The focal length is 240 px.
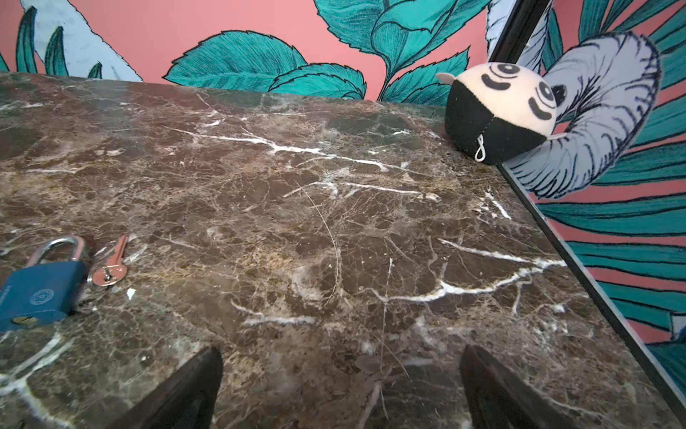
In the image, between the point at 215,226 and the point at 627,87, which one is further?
the point at 627,87

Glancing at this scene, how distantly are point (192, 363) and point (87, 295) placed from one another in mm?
151

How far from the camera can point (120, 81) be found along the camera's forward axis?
36.2 cm

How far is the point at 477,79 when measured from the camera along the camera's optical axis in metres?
0.268

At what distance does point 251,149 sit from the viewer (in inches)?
11.26

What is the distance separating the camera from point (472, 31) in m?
0.374

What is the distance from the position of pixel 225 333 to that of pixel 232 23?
408mm

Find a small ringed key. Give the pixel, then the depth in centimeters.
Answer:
(111, 267), 17.7 centimeters

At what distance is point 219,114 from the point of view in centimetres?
32.8

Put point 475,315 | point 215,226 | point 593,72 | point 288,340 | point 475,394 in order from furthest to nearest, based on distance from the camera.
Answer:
point 593,72 > point 215,226 > point 475,315 > point 288,340 > point 475,394

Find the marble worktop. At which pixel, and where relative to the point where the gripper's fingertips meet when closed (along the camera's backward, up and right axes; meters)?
(334, 222), offset (-0.133, 0.050, -0.004)

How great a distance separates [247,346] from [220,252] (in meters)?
0.076

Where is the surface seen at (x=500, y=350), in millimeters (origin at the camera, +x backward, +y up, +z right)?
(-168, -84, 112)

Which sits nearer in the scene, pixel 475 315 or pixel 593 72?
pixel 475 315

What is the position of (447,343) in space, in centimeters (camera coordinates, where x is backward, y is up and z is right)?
(-16.8, -7.9, 7.5)

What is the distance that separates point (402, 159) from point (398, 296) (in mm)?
176

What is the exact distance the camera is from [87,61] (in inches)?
14.97

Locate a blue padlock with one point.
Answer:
(36,293)

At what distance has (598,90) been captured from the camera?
26.8 centimetres

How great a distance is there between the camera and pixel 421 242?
0.222 meters
